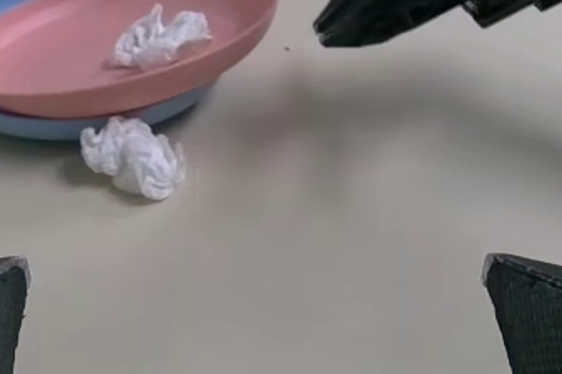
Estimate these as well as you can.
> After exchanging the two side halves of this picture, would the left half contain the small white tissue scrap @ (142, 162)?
no
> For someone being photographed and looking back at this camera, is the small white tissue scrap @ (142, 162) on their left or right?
right
